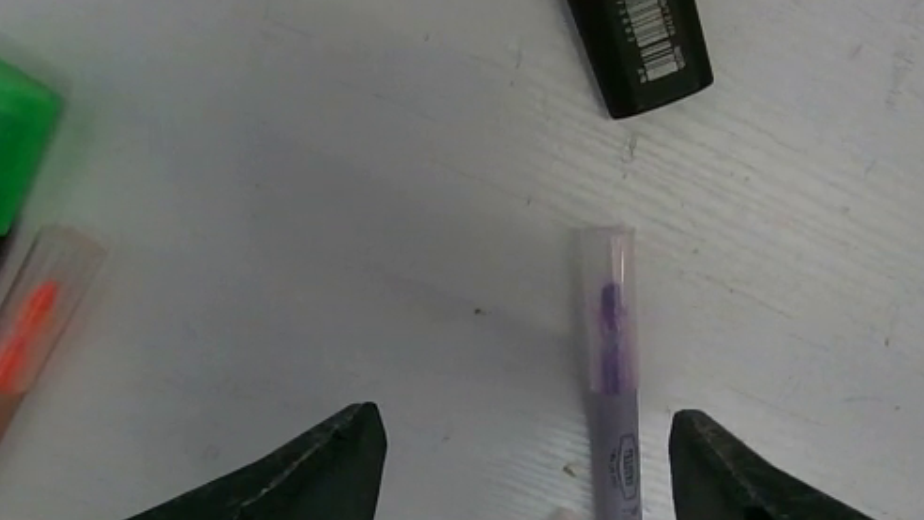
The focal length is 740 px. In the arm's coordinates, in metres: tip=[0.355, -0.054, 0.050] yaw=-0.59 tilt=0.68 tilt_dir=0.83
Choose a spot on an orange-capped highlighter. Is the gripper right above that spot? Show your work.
Orange-capped highlighter: pixel (64, 258)
Spot straight below the gripper: (512, 381)
Error right in the image ≈ -0.100 m
Error up in the image ≈ 0.031 m
Image right, in the arm's axes = (cos(yaw), sin(yaw)) = (cos(-0.59), sin(-0.59)) = (0.831, -0.556)
Image up, in the arm's axes = (-sin(yaw), cos(yaw)) = (0.556, 0.831)
Move = error right × image right + error up × image up = -0.100 × (0.831, -0.556) + 0.031 × (0.556, 0.831) = (-0.066, 0.081) m
Goal = tip + move = (0.355, -0.054) + (-0.066, 0.081) = (0.289, 0.027) m
Distance to move = √((-0.066)² + 0.081²) = 0.104 m
Lined up (within 0.02 m)? 0.104 ≥ 0.02, so no
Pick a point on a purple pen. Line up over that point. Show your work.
Purple pen: pixel (607, 248)
Spot straight below the gripper: (512, 381)
Error right in the image ≈ 0.022 m
Error up in the image ≈ 0.032 m
Image right, in the arm's axes = (cos(yaw), sin(yaw)) = (cos(-0.59), sin(-0.59)) = (0.831, -0.556)
Image up, in the arm's axes = (-sin(yaw), cos(yaw)) = (0.556, 0.831)
Move = error right × image right + error up × image up = 0.022 × (0.831, -0.556) + 0.032 × (0.556, 0.831) = (0.036, 0.014) m
Goal = tip + move = (0.355, -0.054) + (0.036, 0.014) = (0.391, -0.040) m
Distance to move = √(0.036² + 0.014²) = 0.039 m
Lined up already (within 0.02 m)? 0.039 ≥ 0.02, so no
